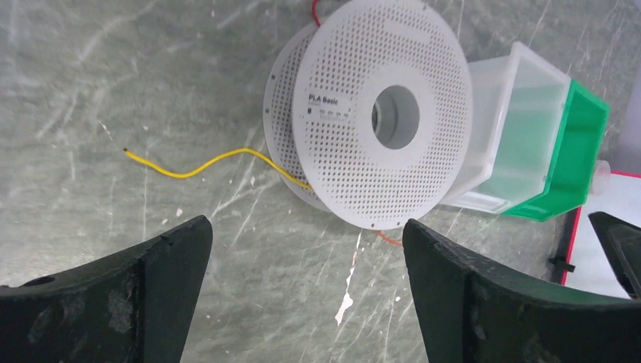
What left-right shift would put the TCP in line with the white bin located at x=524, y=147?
Right by 26.6 cm.
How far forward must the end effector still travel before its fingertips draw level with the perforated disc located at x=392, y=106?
Roughly 18.0 cm.
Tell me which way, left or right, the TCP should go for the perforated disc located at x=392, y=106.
Right.
